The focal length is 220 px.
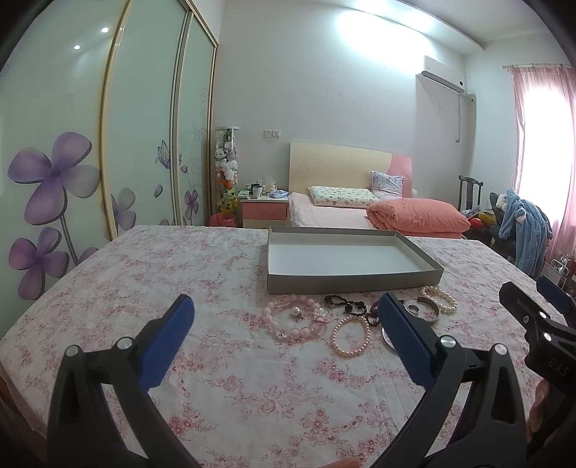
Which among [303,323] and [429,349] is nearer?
[429,349]

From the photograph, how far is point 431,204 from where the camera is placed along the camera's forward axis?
133.8 centimetres

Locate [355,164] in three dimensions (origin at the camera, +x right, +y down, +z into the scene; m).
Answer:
(0.747, -0.771, 2.266)

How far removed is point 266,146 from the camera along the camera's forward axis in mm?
2237

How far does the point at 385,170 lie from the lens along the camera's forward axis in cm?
228.5

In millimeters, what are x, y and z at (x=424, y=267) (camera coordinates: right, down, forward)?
(284, 68, 391)

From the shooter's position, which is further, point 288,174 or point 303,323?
point 288,174

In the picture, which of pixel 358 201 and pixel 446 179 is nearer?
pixel 358 201

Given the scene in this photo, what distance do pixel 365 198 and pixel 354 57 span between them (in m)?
1.714

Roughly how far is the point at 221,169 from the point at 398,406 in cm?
225.3

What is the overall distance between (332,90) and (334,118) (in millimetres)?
335

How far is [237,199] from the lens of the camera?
2.154 metres

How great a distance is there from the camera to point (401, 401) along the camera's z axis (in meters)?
0.151

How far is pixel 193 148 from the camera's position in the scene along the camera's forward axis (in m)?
1.766

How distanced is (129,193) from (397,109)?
276.3cm

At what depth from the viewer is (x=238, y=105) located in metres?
2.050

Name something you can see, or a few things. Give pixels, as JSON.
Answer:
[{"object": "small pink pearl bracelet", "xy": [351, 337]}, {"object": "chunky pink bead bracelet", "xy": [292, 319]}]

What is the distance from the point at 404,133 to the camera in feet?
7.216
